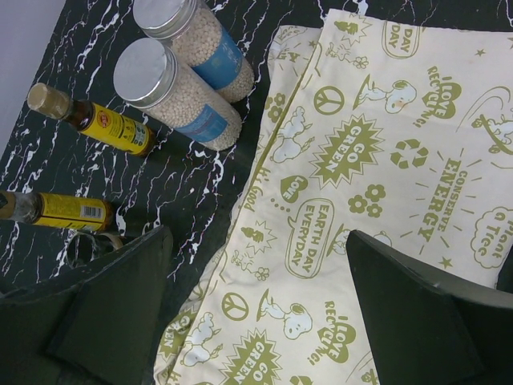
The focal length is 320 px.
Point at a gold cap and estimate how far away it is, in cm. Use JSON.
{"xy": [46, 100], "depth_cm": 29.9}
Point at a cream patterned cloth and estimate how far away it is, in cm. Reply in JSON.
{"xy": [390, 146], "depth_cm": 29.2}
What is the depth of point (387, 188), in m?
0.28
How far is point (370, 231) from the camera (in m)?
0.28
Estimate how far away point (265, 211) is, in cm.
31.2
